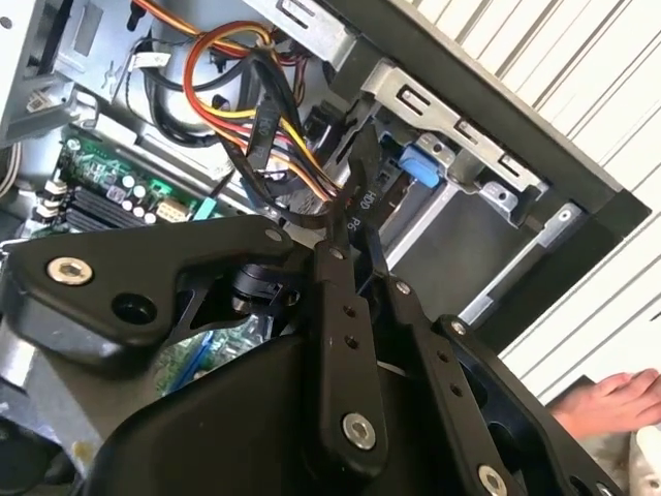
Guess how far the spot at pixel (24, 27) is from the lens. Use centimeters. 13 centimeters
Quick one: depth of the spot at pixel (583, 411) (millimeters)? 634 millimeters
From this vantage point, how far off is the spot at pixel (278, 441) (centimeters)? 6 centimeters
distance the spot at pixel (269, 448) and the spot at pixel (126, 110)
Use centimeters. 29 centimeters
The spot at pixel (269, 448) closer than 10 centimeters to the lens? yes
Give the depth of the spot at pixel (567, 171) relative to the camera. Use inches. 6 inches
